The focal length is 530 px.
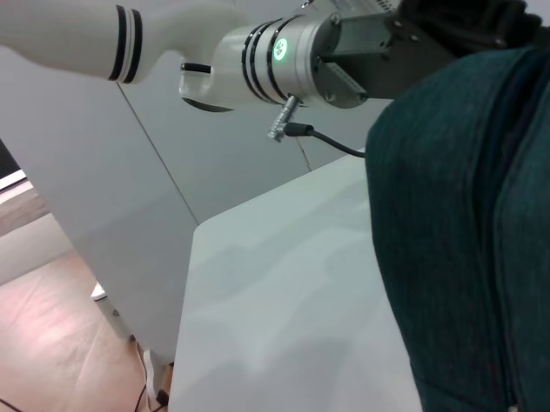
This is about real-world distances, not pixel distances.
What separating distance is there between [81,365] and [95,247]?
0.794 meters

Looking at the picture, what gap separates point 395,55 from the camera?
289mm

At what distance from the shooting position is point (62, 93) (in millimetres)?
1328

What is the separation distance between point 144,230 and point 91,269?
21.4 cm

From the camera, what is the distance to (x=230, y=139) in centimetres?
138.0

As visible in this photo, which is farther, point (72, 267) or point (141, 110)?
point (72, 267)

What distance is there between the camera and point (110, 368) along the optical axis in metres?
1.993

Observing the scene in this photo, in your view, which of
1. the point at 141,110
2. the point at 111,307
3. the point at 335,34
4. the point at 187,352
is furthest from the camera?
the point at 111,307

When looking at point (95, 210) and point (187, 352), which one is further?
point (95, 210)

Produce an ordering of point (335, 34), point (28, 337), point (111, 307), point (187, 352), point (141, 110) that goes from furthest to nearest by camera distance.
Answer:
point (28, 337), point (111, 307), point (141, 110), point (187, 352), point (335, 34)

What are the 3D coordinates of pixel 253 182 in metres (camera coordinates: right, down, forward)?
(-0.058, -0.066, 1.438)

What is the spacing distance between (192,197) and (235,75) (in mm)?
1087

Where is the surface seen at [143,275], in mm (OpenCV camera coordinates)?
(-393, 207, 1582)

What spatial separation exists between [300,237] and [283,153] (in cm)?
87.7

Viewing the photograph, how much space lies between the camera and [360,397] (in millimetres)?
316

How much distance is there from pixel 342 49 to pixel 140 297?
142.9cm

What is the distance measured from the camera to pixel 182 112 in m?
1.347

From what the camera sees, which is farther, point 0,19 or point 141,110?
point 141,110

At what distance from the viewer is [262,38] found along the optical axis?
36.9 cm

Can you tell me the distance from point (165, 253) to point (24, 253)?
2.326 meters

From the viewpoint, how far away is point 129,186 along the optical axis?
4.714 ft

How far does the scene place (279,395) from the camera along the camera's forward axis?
13.77 inches

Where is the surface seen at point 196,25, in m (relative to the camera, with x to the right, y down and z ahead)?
(-0.061, -0.141, 0.415)
